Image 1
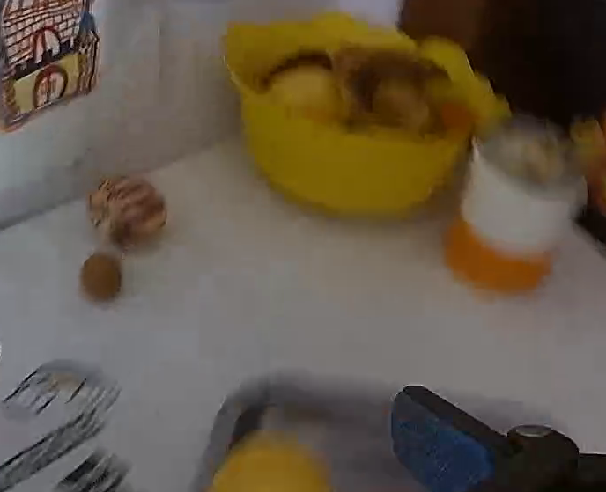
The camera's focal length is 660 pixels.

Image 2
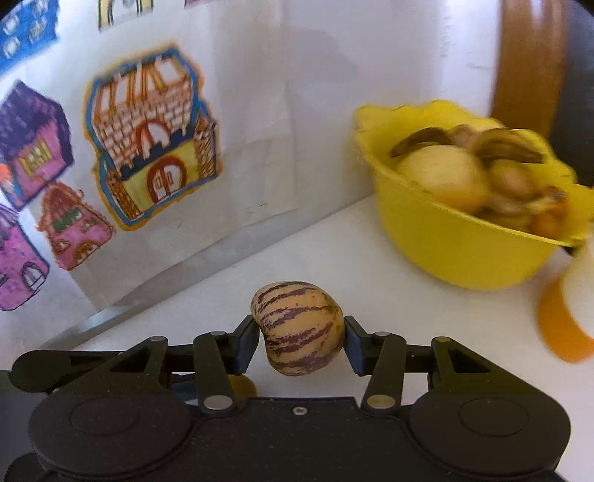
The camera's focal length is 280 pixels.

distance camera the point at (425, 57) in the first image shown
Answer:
It's about 54.4 cm away.
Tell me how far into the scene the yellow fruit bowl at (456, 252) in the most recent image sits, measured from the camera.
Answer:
About 15.9 cm.
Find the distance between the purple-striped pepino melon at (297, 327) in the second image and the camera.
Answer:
Estimated at 11.3 cm.
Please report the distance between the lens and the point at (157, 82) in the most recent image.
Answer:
It's roughly 11.9 cm from the lens.
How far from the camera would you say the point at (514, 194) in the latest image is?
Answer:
Its depth is about 16.8 cm.
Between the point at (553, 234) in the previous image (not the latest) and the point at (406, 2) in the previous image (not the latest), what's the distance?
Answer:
Estimated: 25.6 cm.
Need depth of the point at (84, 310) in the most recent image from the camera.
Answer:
Estimated at 16.1 cm.
